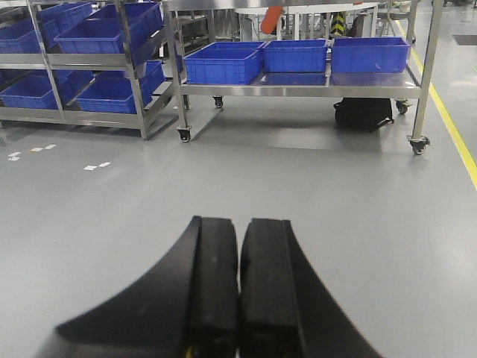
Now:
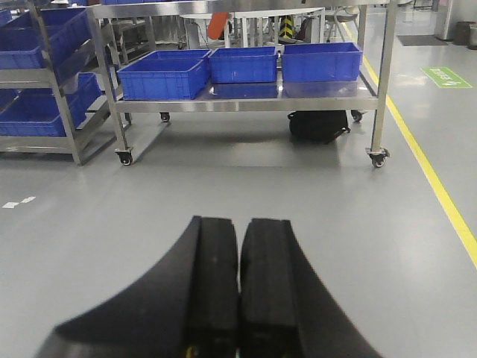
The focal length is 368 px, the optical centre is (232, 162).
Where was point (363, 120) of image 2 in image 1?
[408, 112]
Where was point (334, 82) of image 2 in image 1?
[380, 73]
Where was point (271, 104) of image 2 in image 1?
[318, 90]
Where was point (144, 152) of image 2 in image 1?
[201, 131]
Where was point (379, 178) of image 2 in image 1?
[419, 165]
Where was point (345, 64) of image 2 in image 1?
[392, 57]
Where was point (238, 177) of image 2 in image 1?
[283, 157]
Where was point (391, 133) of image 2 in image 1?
[436, 125]
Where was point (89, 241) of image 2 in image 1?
[154, 198]
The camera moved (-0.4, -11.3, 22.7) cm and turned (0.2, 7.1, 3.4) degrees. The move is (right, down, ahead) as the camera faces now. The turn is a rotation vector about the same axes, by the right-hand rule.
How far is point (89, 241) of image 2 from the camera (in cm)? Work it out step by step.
Same point in image 1: (154, 198)
Lens distortion: small
With the camera's turn undone = (154, 198) rotated by (-0.2, -7.1, -3.4) degrees = (107, 207)
Disparity in y = 207 - 241 = -34 px
Pixels from centre = 207 - 162 = 45 px
Depth = (focal length * move down - pixels from centre * move ahead) / disparity = (368 * (-11.3) - 45 * 22.7) / (-34) = (-4158.4 - 1021.5) / (-34) = -5179.9 / (-34) = 152.3 cm
